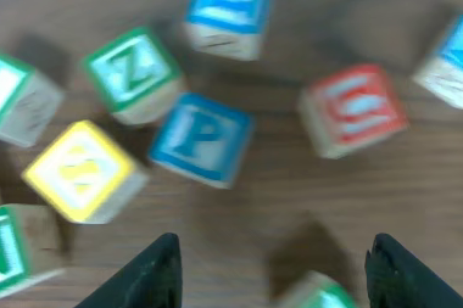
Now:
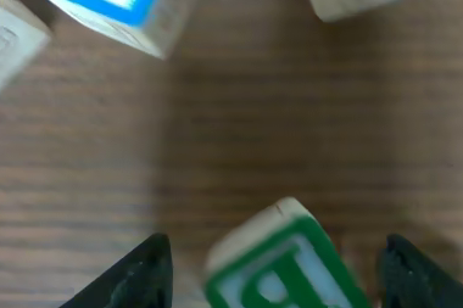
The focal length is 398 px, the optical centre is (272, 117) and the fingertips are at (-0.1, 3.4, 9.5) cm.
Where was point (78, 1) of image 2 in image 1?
[182, 167]
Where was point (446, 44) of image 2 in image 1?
[410, 170]
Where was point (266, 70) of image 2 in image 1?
[292, 193]
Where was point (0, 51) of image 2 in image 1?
[121, 193]
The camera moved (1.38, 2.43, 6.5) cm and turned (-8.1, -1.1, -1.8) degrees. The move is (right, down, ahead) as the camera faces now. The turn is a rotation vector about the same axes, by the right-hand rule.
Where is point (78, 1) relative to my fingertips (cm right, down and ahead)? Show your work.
In image 1: (182, 167)
Lens distortion: small
Without the rotation = (182, 167) rotated by (8.1, 1.1, 1.8) degrees = (190, 108)
Shift in x = 190 − 78 = 112 px
Pixels from centre = 190 − 272 = -82 px
Depth = (focal length × move right − pixels from centre × move ahead) ÷ shift = (398 × 1.38 − (-82) × 6.5) ÷ 112 = (549.24 − (-533)) ÷ 112 = 1082.24 ÷ 112 = 9.7 cm
Right of the camera = (x − centre x) × depth ÷ focal length = (78 − 272) × 9.7 ÷ 398 = -4.7 cm
Down from the camera = (y − centre y) × depth ÷ focal length = (1 − 117) × 9.7 ÷ 398 = -2.8 cm
From the fingertips = (right, down, depth) − fingertips = (-4.7, -2.8, 9.7) − (-0.1, 3.4, 9.5) = (-4.6, -6.2, 0.2) cm
Between the fingers? no
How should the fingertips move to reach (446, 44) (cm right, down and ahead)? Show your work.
In image 1: (410, 170)
Lens distortion: small
Without the rotation = (410, 170) rotated by (8.1, 1.1, 1.8) degrees = (416, 118)
Shift in y = 118 − 44 = 74 px
Pixels from centre = 118 − 117 = 1 px
Depth = (focal length × move down − pixels from centre × move ahead) ÷ shift = (398 × 2.43 − 1 × 6.5) ÷ 74 = (967.14 − 6.5) ÷ 74 = 960.64 ÷ 74 = 13.0 cm
Right of the camera = (x − centre x) × depth ÷ focal length = (446 − 272) × 13.0 ÷ 398 = 5.7 cm
Down from the camera = (y − centre y) × depth ÷ focal length = (44 − 117) × 13.0 ÷ 398 = -2.4 cm
From the fingertips = (right, down, depth) − fingertips = (5.7, -2.4, 13.0) − (-0.1, 3.4, 9.5) = (5.8, -5.8, 3.5) cm
Between the fingers? no
